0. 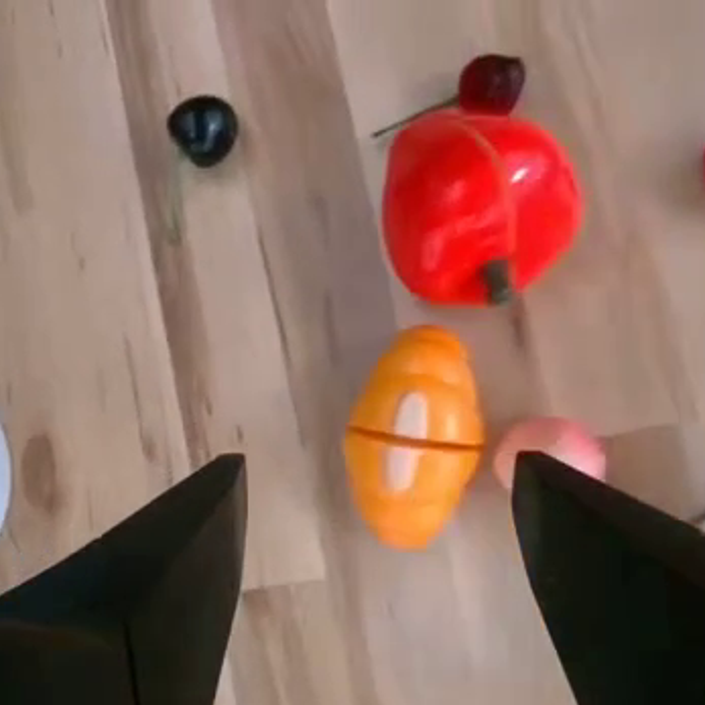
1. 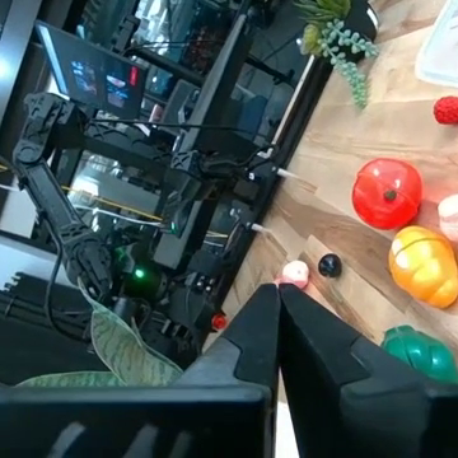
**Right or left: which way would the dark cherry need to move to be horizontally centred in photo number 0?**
Left.

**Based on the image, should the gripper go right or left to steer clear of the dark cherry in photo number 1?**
Left.

